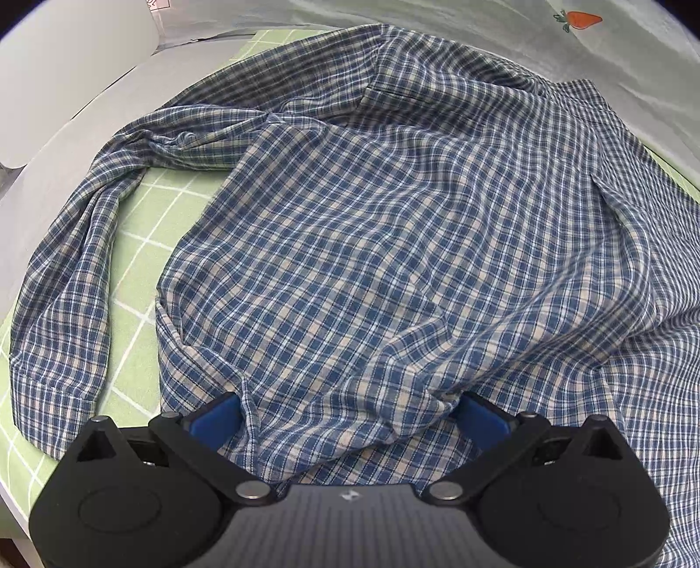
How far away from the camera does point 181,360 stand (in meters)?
0.14

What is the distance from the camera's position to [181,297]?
0.523 ft

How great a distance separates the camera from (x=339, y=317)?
16.9 centimetres

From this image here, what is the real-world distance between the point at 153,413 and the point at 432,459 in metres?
0.14

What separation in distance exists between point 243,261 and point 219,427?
102 millimetres

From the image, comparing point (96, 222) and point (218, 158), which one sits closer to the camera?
point (96, 222)

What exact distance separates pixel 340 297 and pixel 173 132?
0.649 feet

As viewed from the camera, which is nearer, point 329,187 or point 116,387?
point 116,387

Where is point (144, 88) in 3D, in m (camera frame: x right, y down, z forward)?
(-0.285, -0.316, 0.304)

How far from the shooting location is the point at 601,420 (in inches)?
2.92

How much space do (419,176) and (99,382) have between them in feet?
0.83

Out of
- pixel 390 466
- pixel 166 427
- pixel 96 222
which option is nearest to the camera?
pixel 166 427

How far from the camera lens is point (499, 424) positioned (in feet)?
0.32

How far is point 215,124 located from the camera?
0.20 metres

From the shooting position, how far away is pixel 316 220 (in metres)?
0.20

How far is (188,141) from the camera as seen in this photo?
0.20 metres

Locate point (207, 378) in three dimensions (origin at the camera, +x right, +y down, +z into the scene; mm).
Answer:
(-67, 30, 143)

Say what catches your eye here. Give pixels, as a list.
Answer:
- plaid shirt [394,245]
